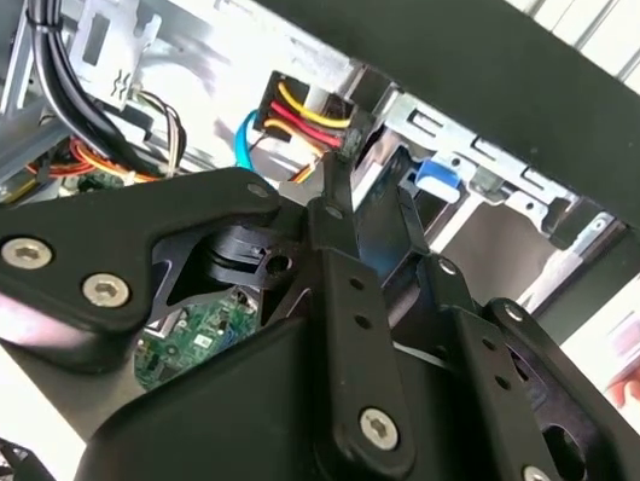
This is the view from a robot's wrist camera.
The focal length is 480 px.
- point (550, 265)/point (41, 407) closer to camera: Point (41, 407).
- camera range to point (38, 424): 0.067 metres.
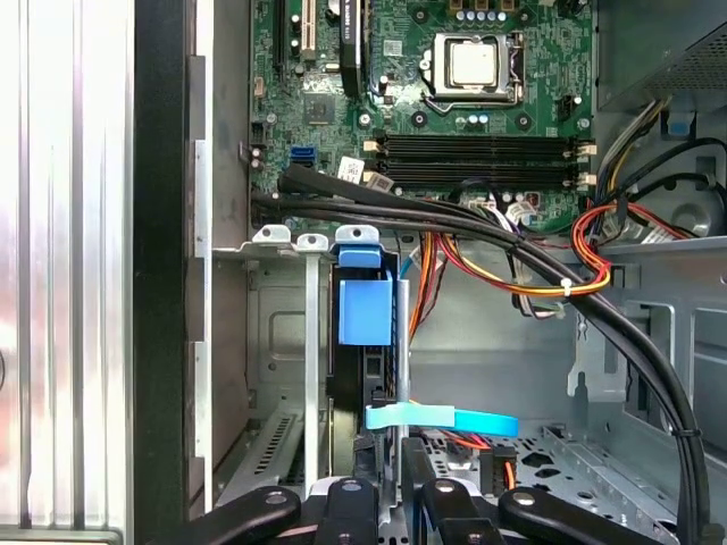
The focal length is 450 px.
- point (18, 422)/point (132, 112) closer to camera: Point (132, 112).
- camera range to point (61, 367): 0.337 metres.
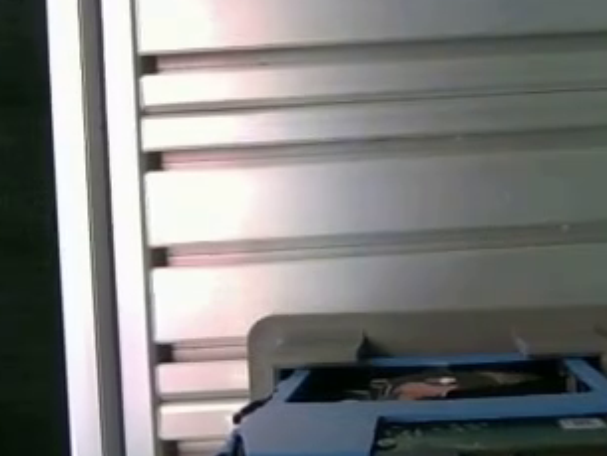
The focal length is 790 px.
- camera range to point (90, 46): 0.343 metres.
